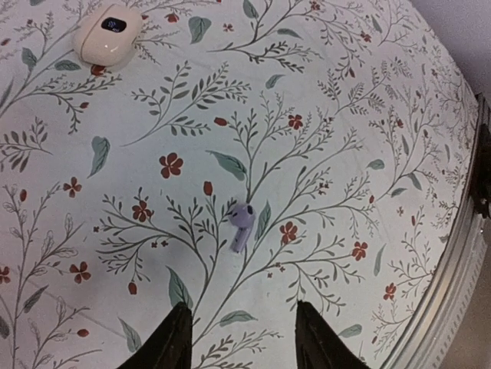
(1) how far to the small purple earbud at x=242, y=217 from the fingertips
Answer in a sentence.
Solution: The distance from the fingertips to the small purple earbud at x=242, y=217 is 0.088 meters.
